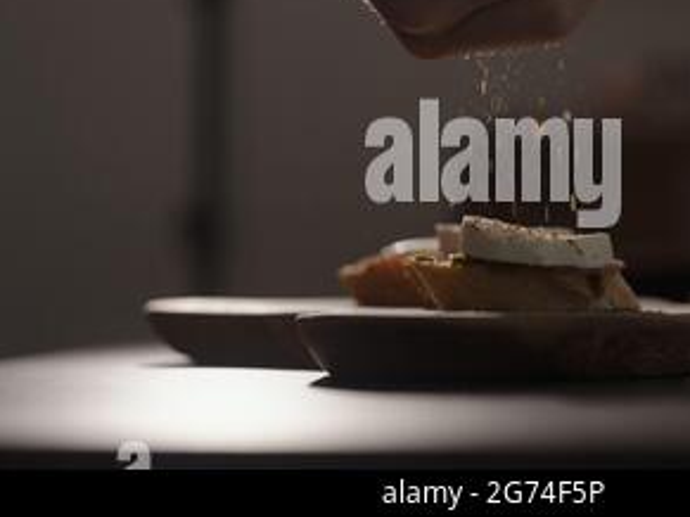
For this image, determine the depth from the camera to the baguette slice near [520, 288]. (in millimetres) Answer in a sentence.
In camera coordinates, the baguette slice near [520, 288] has a depth of 932 millimetres.
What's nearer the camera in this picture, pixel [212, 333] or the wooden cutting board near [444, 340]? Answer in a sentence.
Between pixel [212, 333] and the wooden cutting board near [444, 340], the one closer to the camera is the wooden cutting board near [444, 340].
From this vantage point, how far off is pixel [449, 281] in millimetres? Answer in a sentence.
The distance from the camera to pixel [449, 281] is 941 millimetres.
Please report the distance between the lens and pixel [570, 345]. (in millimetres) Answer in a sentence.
Along the camera's viewing axis, pixel [570, 345] is 886 millimetres out.
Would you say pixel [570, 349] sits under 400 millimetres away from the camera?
no
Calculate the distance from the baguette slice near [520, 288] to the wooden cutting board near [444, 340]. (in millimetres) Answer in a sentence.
In the real scene, the baguette slice near [520, 288] and the wooden cutting board near [444, 340] are separated by 60 millimetres, point to point.
